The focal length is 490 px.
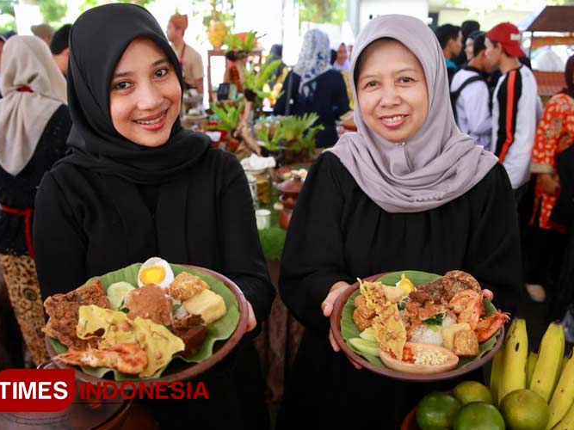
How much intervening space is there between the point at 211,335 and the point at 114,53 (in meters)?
0.73

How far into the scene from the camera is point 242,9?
25.2 ft

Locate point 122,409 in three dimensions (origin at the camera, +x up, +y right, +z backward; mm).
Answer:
(-378, -319, -953)

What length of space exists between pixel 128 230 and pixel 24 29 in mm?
6408

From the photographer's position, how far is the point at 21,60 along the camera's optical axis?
2285 millimetres

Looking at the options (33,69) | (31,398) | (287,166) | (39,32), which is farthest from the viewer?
(39,32)

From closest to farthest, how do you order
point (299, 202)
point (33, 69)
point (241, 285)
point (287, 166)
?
1. point (241, 285)
2. point (299, 202)
3. point (33, 69)
4. point (287, 166)

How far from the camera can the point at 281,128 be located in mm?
3248

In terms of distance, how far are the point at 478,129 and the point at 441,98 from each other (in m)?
2.87

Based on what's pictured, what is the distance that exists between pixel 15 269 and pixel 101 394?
1.69 meters

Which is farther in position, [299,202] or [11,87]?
[11,87]

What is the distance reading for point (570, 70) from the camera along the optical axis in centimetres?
345

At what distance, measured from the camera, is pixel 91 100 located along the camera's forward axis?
4.29ft

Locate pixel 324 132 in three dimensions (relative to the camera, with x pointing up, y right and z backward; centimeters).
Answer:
(75, 34, -440)

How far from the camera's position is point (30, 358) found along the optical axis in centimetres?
269

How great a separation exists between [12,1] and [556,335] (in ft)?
39.9

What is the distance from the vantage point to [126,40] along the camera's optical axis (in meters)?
1.21

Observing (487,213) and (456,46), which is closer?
(487,213)

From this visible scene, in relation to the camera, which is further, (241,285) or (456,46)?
(456,46)

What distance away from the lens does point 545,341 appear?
120 centimetres

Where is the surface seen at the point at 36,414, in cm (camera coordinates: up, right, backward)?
(-37, -46, -91)

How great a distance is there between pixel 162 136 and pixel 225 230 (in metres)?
0.32

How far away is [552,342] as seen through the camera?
1.19 m
